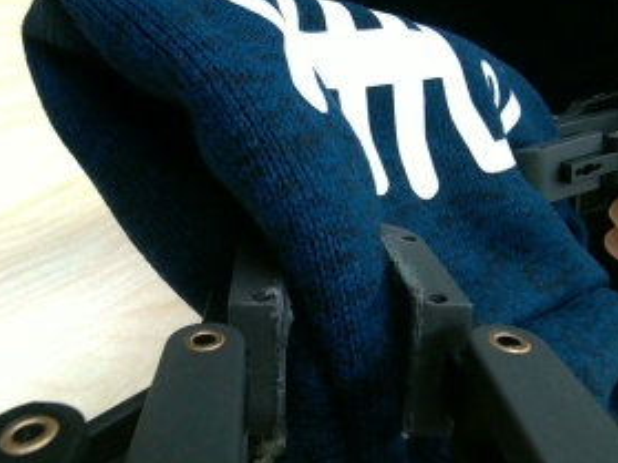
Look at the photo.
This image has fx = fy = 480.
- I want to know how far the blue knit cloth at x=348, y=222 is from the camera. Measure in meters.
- Approx. 0.087 m
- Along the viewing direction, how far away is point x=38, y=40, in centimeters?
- Approx. 8.9 cm
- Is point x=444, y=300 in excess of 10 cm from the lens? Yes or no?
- No
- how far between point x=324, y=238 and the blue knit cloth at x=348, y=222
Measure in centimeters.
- Approx. 0.6 cm
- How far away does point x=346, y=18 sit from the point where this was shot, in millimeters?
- Approx. 130 mm
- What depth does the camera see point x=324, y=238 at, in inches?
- Approx. 3.3 in
